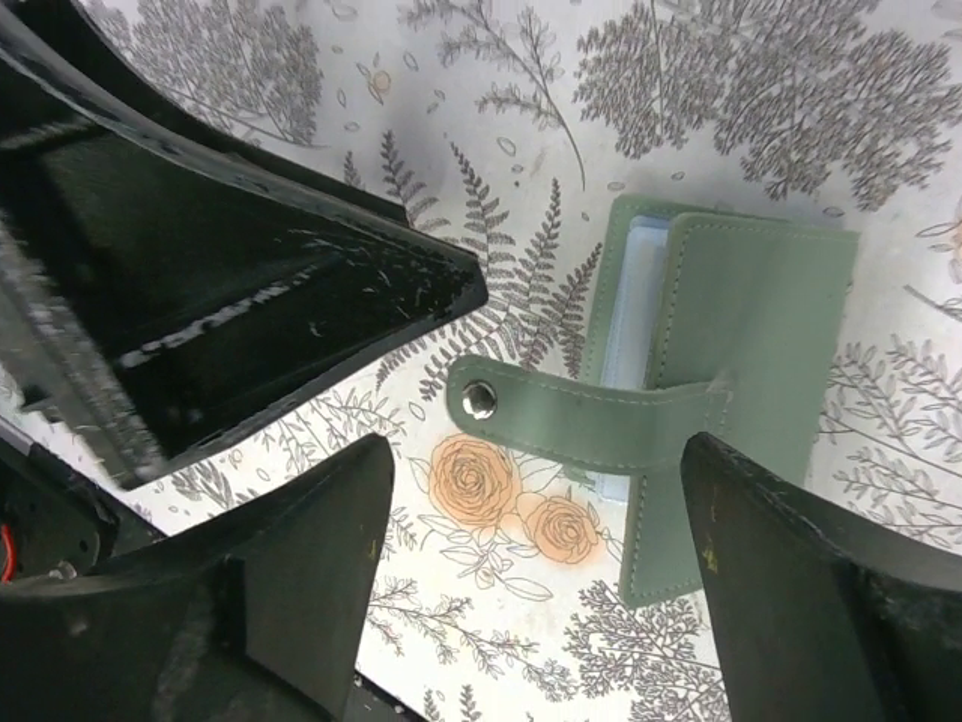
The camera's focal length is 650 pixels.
Robot, how far forward along the gripper's axis is the sage-green card holder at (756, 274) from your fingertips? I need it in cm. Number only. Answer: 4.6
does the gripper need to shift left to line up with the sage-green card holder
Reply YES or NO. Answer: NO
